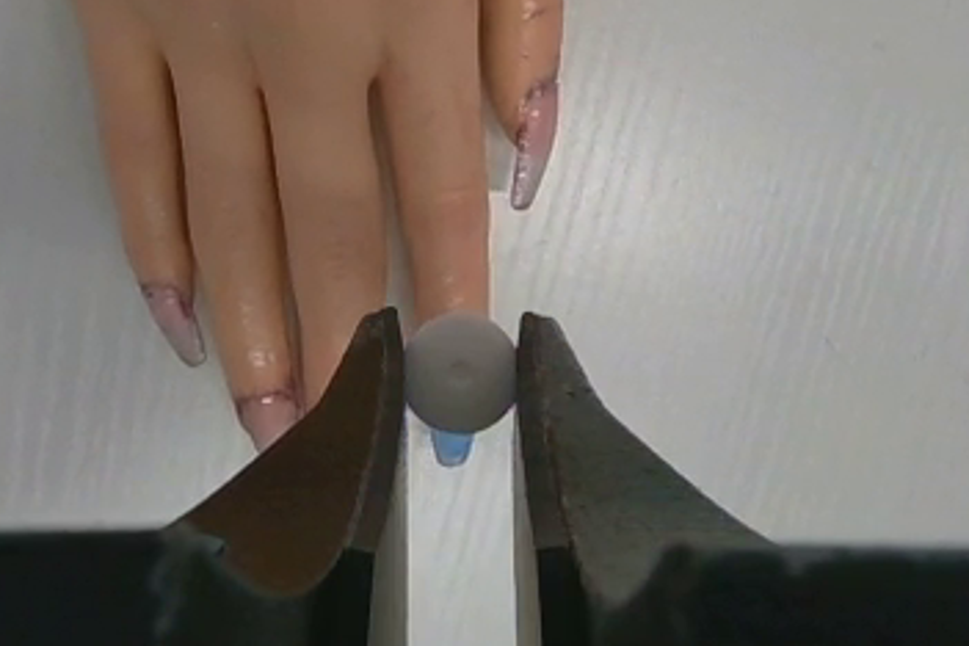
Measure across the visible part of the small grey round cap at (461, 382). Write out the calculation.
Physical size ≈ 1.5 cm
Edge pixels: (461, 316), (461, 432)
Size in the image = 432 − 316 = 116 px
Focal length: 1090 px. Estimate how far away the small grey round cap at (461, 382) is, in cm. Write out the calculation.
Depth = focal length × physical size / size in the image = 1090 × 1.5 / 116 = 14.1 cm
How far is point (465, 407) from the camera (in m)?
0.136
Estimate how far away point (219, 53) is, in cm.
17.3
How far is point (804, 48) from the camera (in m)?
0.228
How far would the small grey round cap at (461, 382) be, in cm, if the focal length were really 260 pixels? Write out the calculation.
Depth = focal length × physical size / size in the image = 260 × 1.5 / 116 = 3.4 cm
